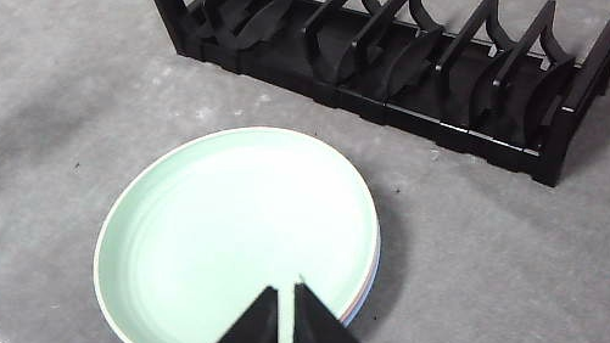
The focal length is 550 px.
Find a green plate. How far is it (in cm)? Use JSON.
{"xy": [238, 246], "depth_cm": 41.8}
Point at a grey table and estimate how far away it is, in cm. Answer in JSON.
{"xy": [518, 271], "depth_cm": 36.8}
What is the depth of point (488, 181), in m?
0.42
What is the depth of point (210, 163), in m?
0.45
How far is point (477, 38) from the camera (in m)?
0.50
